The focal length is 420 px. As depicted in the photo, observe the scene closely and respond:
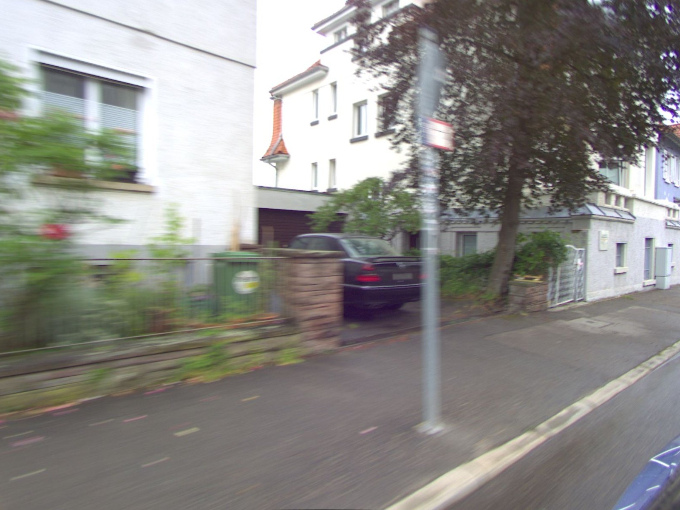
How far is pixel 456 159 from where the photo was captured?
7874mm

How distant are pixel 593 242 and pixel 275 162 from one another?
15.0 meters

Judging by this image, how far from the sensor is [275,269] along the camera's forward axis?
4.91 metres

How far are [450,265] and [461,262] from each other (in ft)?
1.07

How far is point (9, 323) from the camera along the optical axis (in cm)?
324

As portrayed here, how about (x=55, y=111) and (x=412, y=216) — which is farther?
(x=412, y=216)

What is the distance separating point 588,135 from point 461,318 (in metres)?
3.54

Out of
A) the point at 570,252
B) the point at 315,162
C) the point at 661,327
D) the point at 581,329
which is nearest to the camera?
the point at 581,329

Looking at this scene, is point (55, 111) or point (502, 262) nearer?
point (55, 111)

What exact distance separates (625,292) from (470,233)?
178 inches

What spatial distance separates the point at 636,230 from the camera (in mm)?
13147

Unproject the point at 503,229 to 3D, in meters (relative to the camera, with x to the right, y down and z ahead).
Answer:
(3.40, -0.51, 8.93)

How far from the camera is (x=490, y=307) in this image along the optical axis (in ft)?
27.9

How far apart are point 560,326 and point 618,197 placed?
6.99 metres

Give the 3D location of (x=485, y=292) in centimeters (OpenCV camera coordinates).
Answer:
(310, 76, 911)

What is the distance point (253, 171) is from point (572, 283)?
25.5 feet

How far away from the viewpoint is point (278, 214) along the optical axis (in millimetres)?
11582

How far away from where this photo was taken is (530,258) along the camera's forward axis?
896cm

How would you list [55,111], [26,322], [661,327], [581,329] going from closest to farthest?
[55,111]
[26,322]
[581,329]
[661,327]

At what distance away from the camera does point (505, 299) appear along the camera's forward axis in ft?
29.0

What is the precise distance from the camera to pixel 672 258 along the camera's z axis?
49.1 ft

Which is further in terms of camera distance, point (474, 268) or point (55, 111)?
point (474, 268)

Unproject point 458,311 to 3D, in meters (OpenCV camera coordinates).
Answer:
(2.24, 1.04, 8.11)
